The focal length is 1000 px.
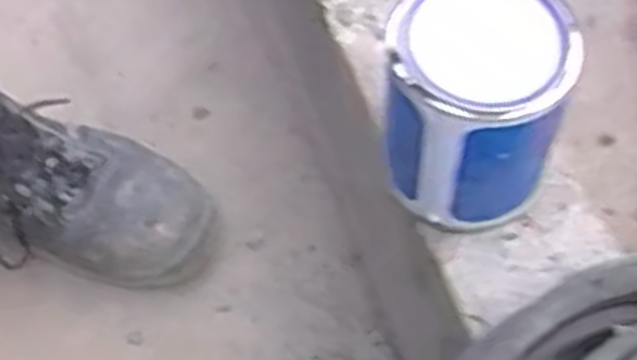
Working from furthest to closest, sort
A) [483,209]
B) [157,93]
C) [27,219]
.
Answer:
1. [157,93]
2. [27,219]
3. [483,209]

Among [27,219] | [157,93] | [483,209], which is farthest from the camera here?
[157,93]

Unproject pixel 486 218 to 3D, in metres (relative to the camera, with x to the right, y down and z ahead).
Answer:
(0.098, 0.022, 0.580)

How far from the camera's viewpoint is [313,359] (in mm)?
774

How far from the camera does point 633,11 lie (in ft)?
3.049

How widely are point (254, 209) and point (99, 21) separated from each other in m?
0.263

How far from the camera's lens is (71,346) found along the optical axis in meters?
0.786

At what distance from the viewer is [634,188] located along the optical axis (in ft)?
2.750

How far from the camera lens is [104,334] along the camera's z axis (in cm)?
78.9

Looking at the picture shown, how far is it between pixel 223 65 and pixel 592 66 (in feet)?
1.088

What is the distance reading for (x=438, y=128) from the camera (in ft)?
1.669

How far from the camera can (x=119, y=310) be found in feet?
2.626

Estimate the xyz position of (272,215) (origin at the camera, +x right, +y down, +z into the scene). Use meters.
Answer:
(-0.038, 0.029, 0.833)

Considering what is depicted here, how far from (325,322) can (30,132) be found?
0.868 ft

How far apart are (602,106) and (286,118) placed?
274 mm

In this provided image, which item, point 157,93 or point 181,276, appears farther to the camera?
point 157,93

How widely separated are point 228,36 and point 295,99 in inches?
4.09

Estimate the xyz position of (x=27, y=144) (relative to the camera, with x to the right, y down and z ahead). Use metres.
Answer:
(-0.214, -0.026, 0.748)

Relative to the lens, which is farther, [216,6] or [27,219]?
[216,6]

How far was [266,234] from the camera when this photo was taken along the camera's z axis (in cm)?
82.9

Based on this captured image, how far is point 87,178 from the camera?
0.779 m

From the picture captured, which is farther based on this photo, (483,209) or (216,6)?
(216,6)

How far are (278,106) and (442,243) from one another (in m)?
0.305
